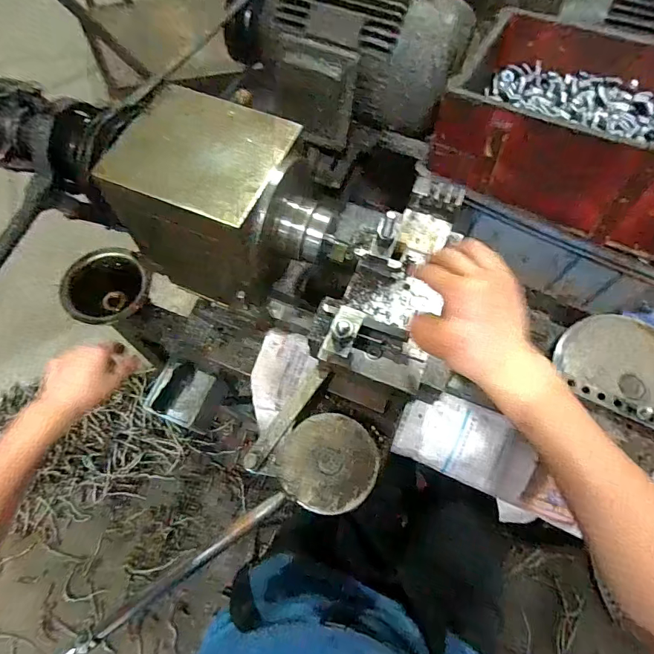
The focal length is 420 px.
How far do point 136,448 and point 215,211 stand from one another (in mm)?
1067

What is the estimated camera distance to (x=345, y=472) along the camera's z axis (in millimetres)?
435

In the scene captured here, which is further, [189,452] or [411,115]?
[189,452]

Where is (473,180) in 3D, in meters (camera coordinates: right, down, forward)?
(0.218, -0.218, 0.626)

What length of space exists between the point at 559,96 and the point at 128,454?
1.337 m

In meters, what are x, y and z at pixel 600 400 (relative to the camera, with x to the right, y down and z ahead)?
(0.320, 0.086, 0.492)

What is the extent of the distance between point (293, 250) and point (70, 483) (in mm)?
1163

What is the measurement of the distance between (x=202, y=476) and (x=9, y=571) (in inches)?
20.93

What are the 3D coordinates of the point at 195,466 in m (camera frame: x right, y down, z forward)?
(-0.393, 0.418, 1.255)

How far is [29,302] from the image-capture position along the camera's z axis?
1433 mm

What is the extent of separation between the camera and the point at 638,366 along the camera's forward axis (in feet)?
1.712

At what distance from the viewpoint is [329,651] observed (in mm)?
366

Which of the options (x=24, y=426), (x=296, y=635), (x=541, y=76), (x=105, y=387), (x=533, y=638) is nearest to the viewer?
(x=296, y=635)

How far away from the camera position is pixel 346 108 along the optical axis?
60.8cm

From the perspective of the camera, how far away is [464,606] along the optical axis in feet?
1.777

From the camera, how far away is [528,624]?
112.4 cm

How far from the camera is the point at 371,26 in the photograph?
1.931ft

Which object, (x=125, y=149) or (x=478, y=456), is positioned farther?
(x=478, y=456)

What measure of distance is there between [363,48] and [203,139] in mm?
296

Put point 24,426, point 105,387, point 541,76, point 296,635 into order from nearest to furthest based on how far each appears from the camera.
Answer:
1. point 296,635
2. point 24,426
3. point 105,387
4. point 541,76

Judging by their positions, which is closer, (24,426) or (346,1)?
(24,426)

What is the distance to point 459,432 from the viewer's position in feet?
1.949

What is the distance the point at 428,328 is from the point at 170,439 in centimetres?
112.9
